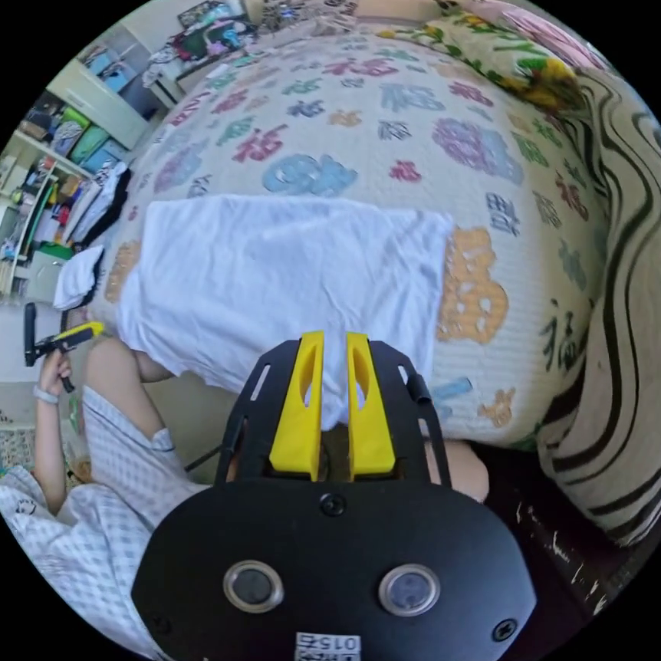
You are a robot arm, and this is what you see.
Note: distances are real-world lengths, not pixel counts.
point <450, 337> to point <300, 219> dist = 10 inches.
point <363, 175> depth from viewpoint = 10 inches.
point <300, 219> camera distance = 11 inches.
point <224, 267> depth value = 11 inches.
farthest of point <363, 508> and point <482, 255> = Point <482, 255>.
